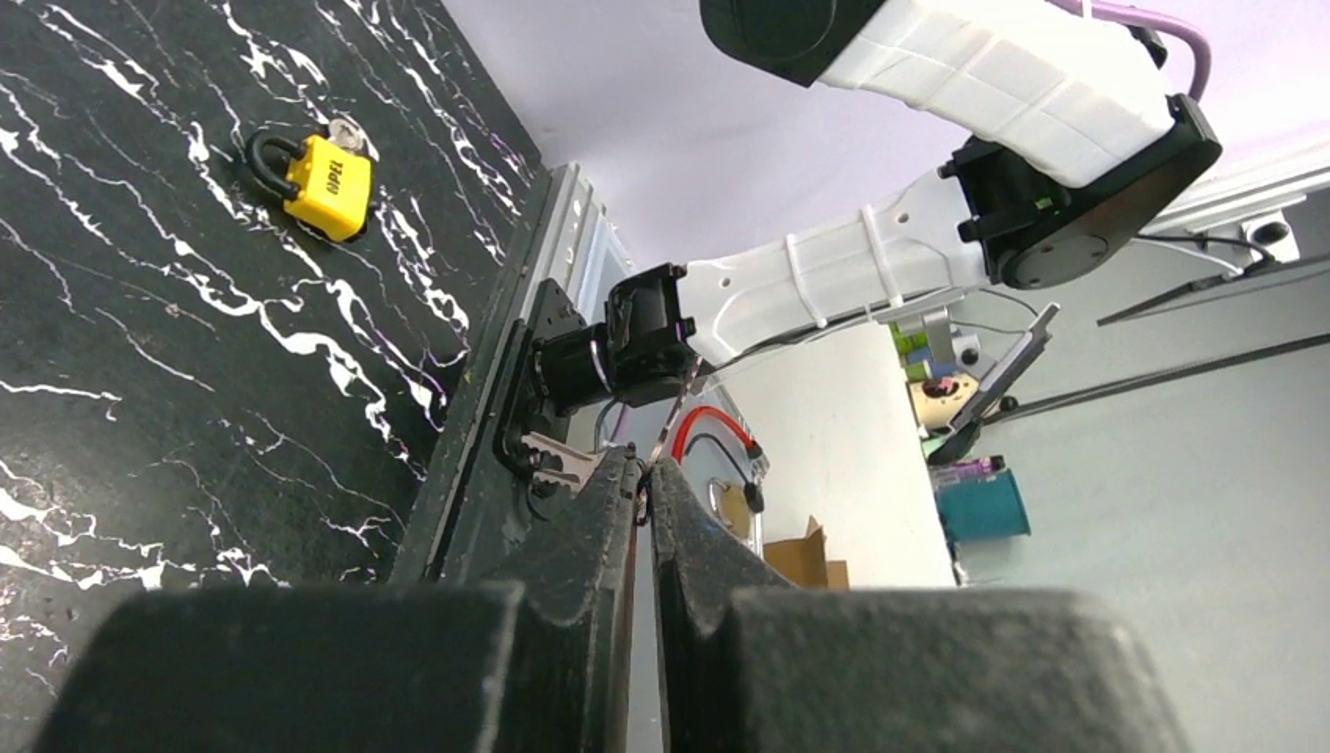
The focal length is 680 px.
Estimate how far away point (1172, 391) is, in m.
2.599
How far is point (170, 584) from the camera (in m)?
0.266
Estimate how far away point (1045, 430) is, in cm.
271.6
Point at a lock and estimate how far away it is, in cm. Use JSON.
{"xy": [325, 189], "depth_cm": 36.6}
